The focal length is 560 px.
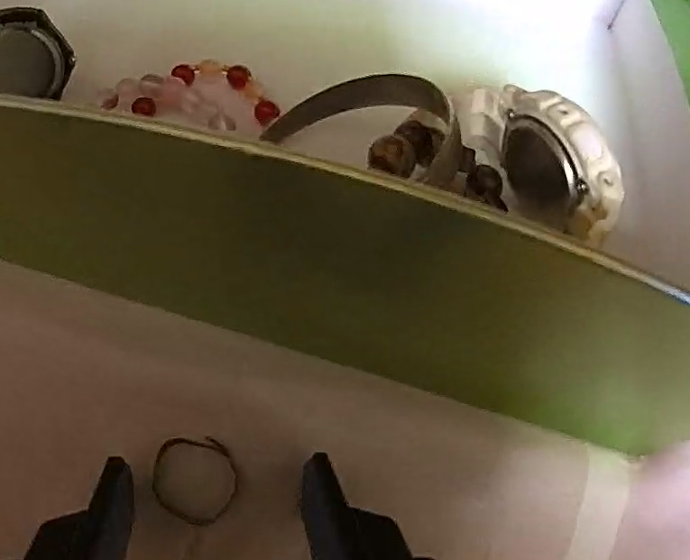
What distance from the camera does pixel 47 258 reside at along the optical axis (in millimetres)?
125

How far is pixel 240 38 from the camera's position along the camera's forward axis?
188mm

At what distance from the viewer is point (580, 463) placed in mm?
134

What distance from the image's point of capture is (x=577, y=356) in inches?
3.95

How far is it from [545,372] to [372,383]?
0.04 meters

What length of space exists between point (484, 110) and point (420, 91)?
1.9 cm

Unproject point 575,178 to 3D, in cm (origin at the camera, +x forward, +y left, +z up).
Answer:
(13.2, -6.0, 2.6)

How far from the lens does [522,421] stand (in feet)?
0.45

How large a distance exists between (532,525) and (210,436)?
0.08m

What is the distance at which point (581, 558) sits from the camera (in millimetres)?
123

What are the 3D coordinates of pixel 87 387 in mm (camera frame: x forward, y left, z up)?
(123, 62, -26)

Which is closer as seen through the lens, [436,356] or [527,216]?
[436,356]

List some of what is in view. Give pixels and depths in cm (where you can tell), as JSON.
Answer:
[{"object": "white watch", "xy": [555, 159], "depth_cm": 13.6}, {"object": "black watch", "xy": [14, 54], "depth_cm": 14.3}, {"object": "grey band", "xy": [373, 95]}, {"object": "thin plain ring", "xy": [193, 481]}]

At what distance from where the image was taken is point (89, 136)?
0.08 m

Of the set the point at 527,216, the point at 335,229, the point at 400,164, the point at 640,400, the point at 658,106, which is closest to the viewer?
the point at 335,229

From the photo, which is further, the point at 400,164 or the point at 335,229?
the point at 400,164

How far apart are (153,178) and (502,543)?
11.3 centimetres

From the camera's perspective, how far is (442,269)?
3.46 inches
